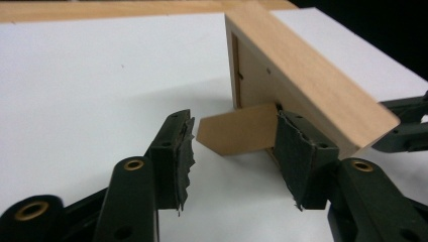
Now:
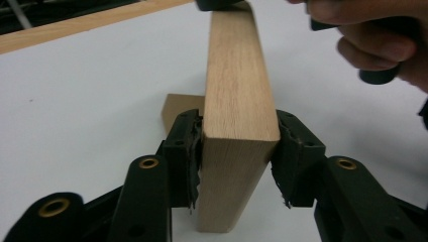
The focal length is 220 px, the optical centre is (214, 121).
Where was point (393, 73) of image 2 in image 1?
out of view
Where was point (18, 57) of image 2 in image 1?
[109, 26]
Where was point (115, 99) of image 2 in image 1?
[195, 82]
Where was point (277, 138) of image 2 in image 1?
on the gripper
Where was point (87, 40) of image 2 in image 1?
[167, 24]
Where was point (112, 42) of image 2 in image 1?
[189, 31]
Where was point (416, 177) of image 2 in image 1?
out of view
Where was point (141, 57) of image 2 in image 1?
[216, 51]
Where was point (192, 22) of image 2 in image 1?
hidden
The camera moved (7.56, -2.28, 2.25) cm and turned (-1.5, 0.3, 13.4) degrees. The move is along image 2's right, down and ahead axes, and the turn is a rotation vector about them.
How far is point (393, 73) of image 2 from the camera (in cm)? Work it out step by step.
Match in image 1: out of view, so can't triangulate
Depth ≈ 15.5 cm
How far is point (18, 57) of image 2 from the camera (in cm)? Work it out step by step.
Match in image 1: (109, 26)
Lens distortion: small
Corrected for the turn = (109, 26) rotated by (1.5, -0.3, -13.4) degrees = (86, 46)
Disparity in x = 86 − 18 = 68 px
Pixels from centre = 86 − 214 = -128 px
Depth = (focal length × move right − pixels from centre × move ahead) ÷ disparity = (220 × 7.56 − (-128) × 2.25) ÷ 68 = (1663.2 − (-288)) ÷ 68 = 1951.2 ÷ 68 = 28.7 cm
